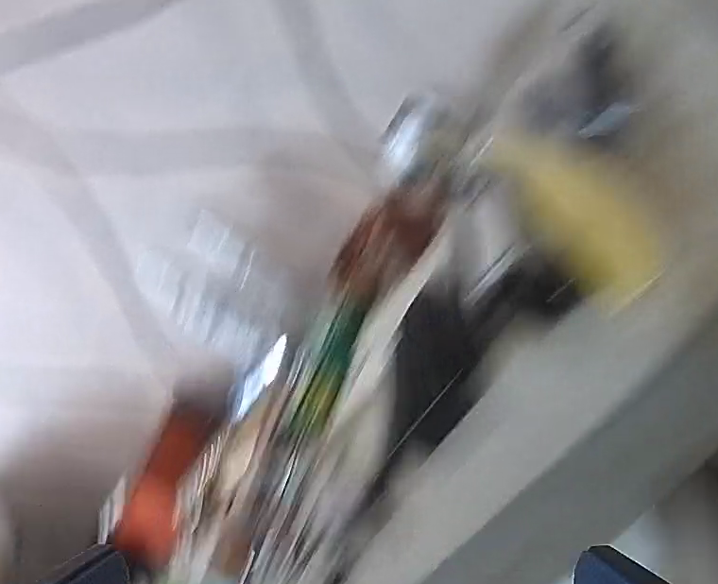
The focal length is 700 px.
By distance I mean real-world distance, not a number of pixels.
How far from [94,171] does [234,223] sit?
0.123 metres

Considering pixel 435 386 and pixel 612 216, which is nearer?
pixel 612 216

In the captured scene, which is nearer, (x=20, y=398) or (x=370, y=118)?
(x=370, y=118)

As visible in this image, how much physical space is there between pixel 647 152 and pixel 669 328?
0.069 meters

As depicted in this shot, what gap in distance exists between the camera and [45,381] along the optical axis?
2.067 feet

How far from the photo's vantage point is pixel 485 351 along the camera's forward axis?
0.201m

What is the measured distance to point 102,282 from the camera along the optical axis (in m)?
0.577

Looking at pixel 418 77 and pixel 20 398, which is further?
pixel 20 398

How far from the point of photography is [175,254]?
0.555 meters

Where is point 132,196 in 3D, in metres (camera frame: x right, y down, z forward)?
(-0.178, -0.079, 0.539)

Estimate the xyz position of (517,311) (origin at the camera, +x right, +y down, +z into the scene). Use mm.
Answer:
(45, 5, 198)

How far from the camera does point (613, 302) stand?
0.526 ft

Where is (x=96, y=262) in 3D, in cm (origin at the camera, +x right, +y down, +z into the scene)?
(-22.0, -2.9, 56.8)

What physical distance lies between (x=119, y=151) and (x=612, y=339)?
45.9 centimetres

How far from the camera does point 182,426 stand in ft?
1.836

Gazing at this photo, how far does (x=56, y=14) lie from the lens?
1.571 ft

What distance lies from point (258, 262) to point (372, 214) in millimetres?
154

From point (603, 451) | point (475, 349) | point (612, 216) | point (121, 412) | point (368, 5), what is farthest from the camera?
point (121, 412)

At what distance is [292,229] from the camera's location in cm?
53.5

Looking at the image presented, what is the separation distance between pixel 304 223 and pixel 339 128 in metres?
0.078

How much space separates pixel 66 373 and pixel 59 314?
0.065 meters

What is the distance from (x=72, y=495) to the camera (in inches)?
27.43

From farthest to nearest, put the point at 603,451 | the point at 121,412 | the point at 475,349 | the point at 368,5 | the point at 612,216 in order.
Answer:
1. the point at 121,412
2. the point at 368,5
3. the point at 475,349
4. the point at 612,216
5. the point at 603,451
